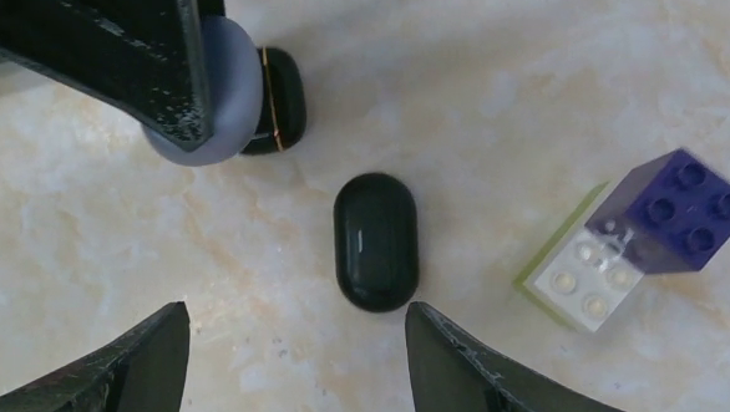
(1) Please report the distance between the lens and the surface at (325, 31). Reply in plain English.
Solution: Close to 29.1 centimeters.
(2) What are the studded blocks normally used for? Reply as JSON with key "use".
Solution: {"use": "building toy structures"}
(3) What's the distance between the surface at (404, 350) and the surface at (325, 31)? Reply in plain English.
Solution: About 17.0 centimeters, straight-line.
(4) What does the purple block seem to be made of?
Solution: Hard plastic
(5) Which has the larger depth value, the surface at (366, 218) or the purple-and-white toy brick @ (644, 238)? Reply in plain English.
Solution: It's the surface at (366, 218).
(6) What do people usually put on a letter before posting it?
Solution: A postage stamp
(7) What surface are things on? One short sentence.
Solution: They are on a pale, marble-patterned surface.
